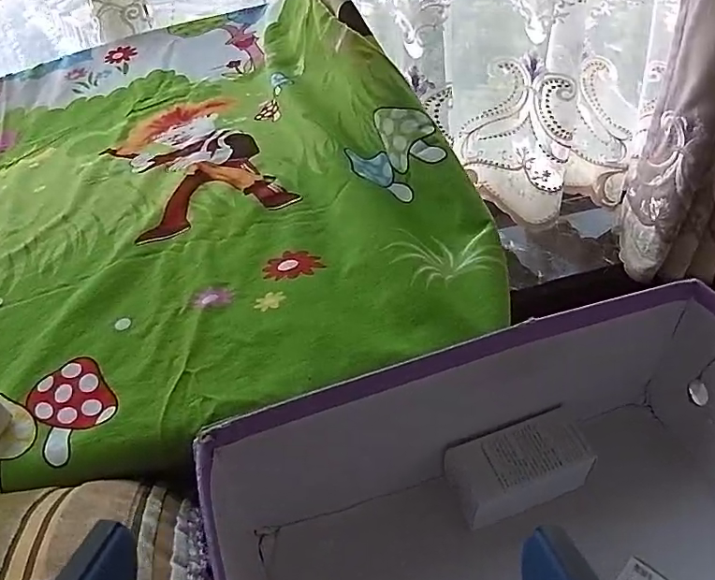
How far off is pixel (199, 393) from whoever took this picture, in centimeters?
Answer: Around 27.5 centimeters.
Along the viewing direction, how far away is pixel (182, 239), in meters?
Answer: Around 0.381 meters.
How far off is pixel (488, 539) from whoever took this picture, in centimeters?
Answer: Around 30.3 centimeters.
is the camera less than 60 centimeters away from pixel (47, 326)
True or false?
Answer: True.
